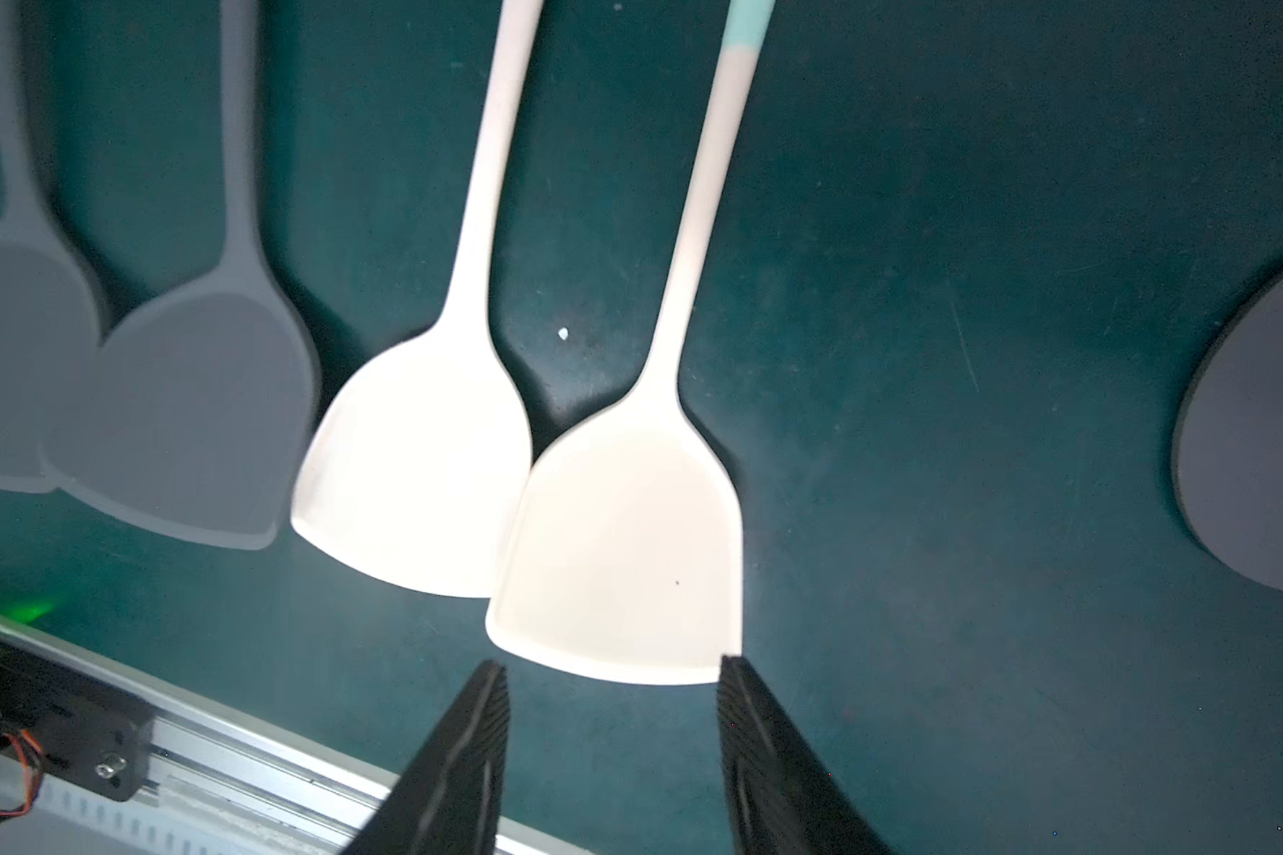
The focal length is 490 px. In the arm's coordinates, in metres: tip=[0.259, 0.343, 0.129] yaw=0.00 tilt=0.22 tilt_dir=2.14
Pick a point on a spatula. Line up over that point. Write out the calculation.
Spatula: pixel (620, 582)
Spot straight below the gripper: (638, 472)
Offset right in the picture: about -0.005 m
Offset up in the picture: about -0.038 m
Picture right, in the arm's axes = (cos(yaw), sin(yaw)) = (cos(0.00), sin(0.00)) = (1.000, 0.000)
Picture up, in the arm's axes = (-sin(yaw), cos(yaw)) = (0.000, 1.000)
Move = offset right * picture right + offset up * picture up = -0.005 * (1.000, 0.000) + (-0.038) * (0.000, 1.000) = (-0.005, -0.038) m
Target = tip + move = (0.259, 0.343) + (-0.005, -0.038) = (0.254, 0.305) m
Distance to move = sqrt((-0.005)^2 + (-0.038)^2) = 0.038 m
Lined up before the move (within 0.02 m)? 0.038 >= 0.02, so no
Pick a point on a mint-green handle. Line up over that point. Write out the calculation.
Mint-green handle: pixel (741, 34)
Spot straight below the gripper: (638, 472)
Offset right in the picture: about 0.028 m
Offset up in the picture: about 0.141 m
Picture right, in the arm's axes = (cos(yaw), sin(yaw)) = (cos(0.00), sin(0.00)) = (1.000, 0.000)
Picture up, in the arm's axes = (-sin(yaw), cos(yaw)) = (0.000, 1.000)
Move = offset right * picture right + offset up * picture up = 0.028 * (1.000, 0.000) + 0.141 * (0.000, 1.000) = (0.028, 0.141) m
Target = tip + move = (0.259, 0.343) + (0.028, 0.141) = (0.287, 0.484) m
Distance to move = sqrt(0.028^2 + 0.141^2) = 0.144 m
Lined up before the move (within 0.02 m)? 0.144 >= 0.02, so no
